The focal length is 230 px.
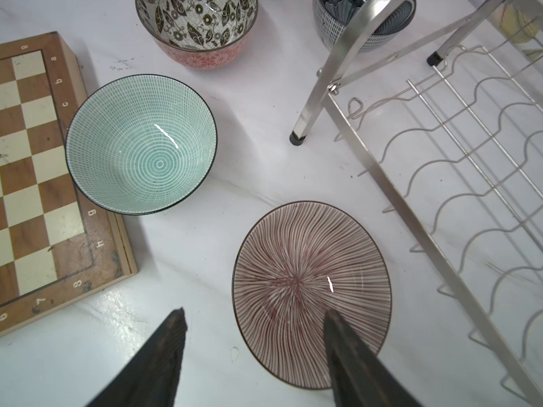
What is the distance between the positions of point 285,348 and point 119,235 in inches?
6.34

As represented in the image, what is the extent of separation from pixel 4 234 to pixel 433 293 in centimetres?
38.5

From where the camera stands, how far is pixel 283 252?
21.2 cm

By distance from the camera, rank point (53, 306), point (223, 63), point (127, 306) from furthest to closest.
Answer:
point (223, 63), point (127, 306), point (53, 306)

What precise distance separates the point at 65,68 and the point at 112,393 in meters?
0.27

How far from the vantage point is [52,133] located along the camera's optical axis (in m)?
0.18

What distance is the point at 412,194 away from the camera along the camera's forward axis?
27.0 cm

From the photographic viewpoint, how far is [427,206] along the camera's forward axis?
0.885ft

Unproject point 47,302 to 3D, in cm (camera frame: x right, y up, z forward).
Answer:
(-16.5, -6.9, 15.6)

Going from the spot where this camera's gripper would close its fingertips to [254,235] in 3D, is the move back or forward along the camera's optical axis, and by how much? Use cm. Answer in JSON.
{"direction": "forward", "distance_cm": 7.5}

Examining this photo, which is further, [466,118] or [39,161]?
[466,118]

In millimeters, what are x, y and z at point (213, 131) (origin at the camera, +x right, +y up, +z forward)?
(-50, 57, 184)

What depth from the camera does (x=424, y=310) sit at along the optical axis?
9.57 inches

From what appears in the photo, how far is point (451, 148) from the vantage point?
293mm

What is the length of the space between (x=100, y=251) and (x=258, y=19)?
310 millimetres

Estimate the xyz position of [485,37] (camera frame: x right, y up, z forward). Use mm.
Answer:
(309, 227, 351)

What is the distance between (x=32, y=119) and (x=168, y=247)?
0.16m

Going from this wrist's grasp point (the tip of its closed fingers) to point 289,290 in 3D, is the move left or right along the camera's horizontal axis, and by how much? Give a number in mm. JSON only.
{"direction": "right", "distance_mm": 25}

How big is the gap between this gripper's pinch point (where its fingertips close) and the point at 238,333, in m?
0.13

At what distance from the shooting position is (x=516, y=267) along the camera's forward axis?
0.27 m

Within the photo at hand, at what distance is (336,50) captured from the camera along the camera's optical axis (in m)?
0.16

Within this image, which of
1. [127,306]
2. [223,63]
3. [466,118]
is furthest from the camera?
[466,118]

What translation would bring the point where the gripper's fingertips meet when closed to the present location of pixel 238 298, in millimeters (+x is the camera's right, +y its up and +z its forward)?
(-14, -16, 63)

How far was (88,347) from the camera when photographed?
7.12 inches

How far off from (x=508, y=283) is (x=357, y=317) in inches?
7.77

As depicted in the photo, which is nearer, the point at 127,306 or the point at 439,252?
the point at 439,252

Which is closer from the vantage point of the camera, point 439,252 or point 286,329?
point 439,252
